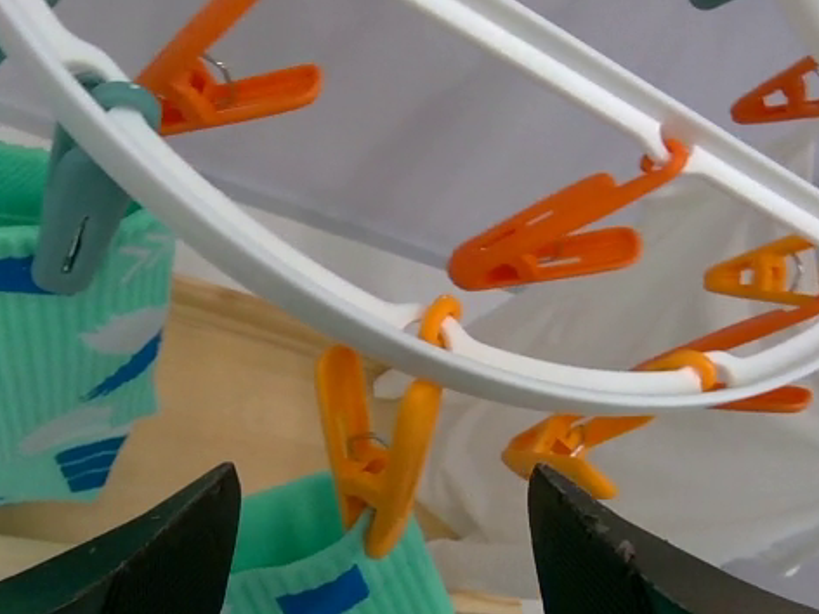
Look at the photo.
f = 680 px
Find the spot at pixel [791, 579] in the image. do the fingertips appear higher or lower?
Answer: higher
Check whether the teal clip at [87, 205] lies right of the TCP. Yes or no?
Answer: no
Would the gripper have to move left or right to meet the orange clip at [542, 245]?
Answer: right
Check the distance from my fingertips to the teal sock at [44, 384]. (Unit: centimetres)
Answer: 15.0
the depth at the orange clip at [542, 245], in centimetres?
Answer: 17.9
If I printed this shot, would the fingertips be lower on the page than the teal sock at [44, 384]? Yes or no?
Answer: yes
